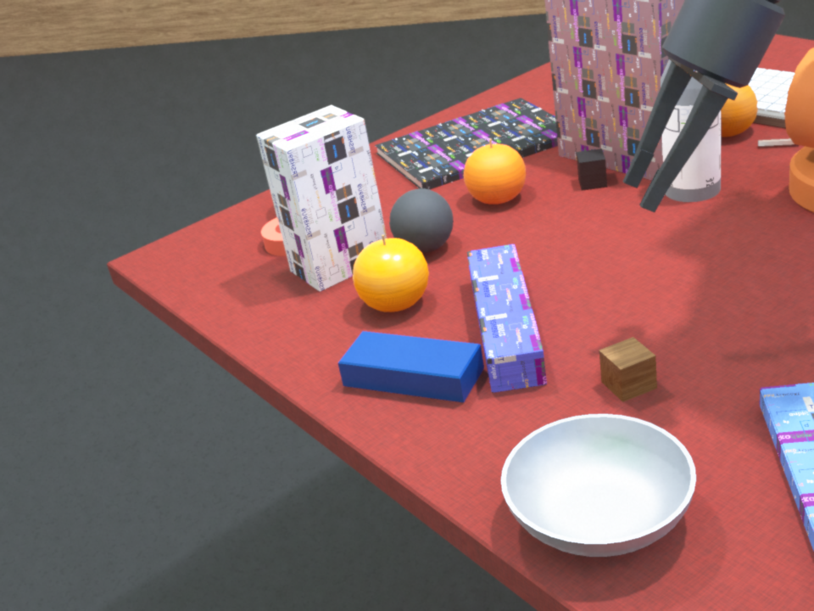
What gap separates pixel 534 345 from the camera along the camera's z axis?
0.85 metres

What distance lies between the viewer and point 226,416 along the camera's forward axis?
2062 millimetres

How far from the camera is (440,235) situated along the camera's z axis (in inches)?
41.50

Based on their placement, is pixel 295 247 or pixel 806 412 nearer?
pixel 806 412

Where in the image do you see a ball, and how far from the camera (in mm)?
(421,219), 1043 mm

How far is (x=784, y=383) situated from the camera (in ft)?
2.67

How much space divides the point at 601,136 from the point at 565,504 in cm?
55.5

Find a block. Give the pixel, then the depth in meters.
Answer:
(628, 369), 0.813 meters

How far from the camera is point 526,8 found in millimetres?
3938

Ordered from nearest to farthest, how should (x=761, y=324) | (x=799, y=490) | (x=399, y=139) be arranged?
(x=799, y=490) < (x=761, y=324) < (x=399, y=139)

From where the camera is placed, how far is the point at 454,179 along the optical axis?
122.0cm

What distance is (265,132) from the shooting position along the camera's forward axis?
1.02 metres

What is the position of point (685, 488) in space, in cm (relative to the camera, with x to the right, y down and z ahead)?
(18.7, 12.3, 70.0)

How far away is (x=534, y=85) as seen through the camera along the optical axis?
1.44 m

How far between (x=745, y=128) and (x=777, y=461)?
21.81 inches

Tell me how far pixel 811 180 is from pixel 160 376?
154.3 cm

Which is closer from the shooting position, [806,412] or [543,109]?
[806,412]

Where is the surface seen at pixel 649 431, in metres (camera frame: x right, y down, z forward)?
(0.173, 0.090, 0.741)

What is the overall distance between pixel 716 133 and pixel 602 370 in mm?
346
